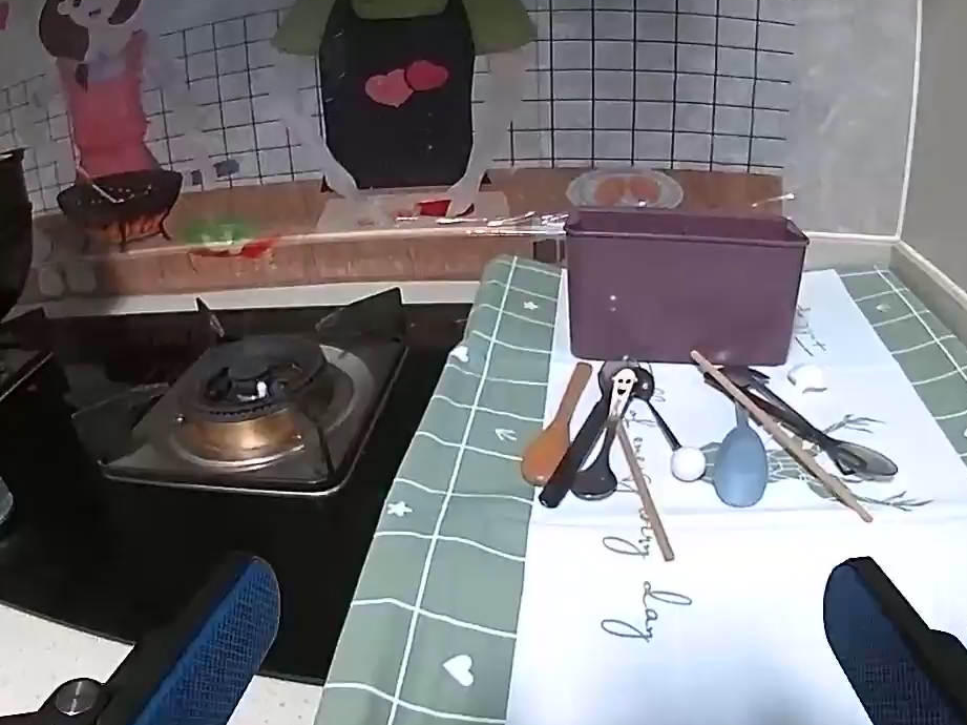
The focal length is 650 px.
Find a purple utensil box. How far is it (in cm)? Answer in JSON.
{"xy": [659, 285], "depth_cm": 49.0}
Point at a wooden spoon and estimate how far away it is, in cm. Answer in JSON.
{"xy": [548, 446], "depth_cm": 42.2}
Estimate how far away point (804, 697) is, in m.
0.25
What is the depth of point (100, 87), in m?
0.59
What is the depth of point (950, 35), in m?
0.48
